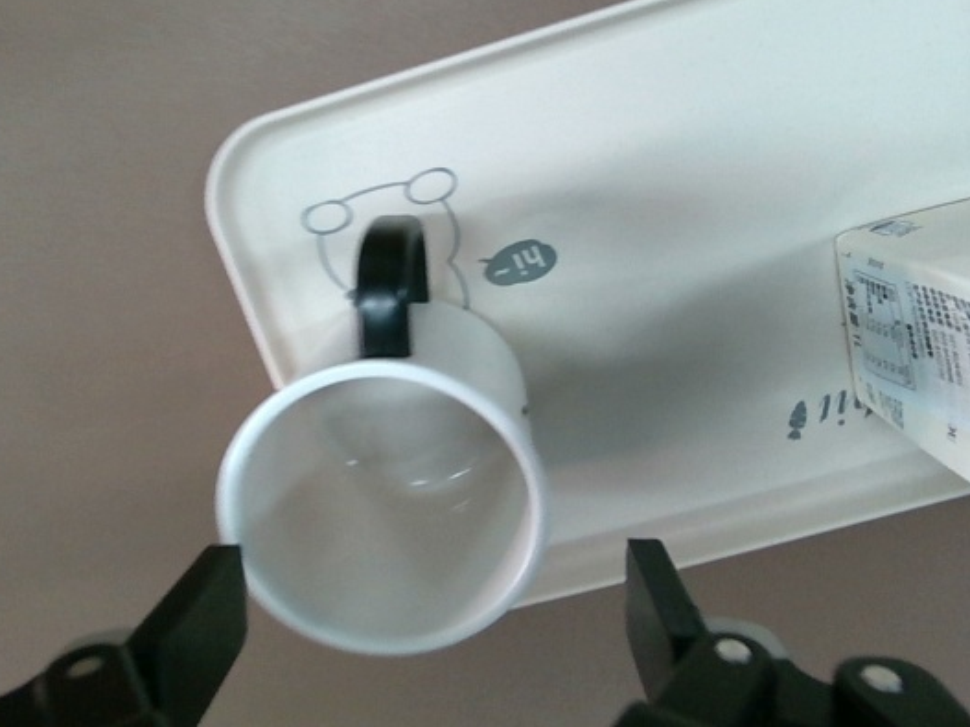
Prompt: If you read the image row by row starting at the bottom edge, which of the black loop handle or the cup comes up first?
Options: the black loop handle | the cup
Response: the cup

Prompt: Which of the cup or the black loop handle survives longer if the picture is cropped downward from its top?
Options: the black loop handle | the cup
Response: the cup

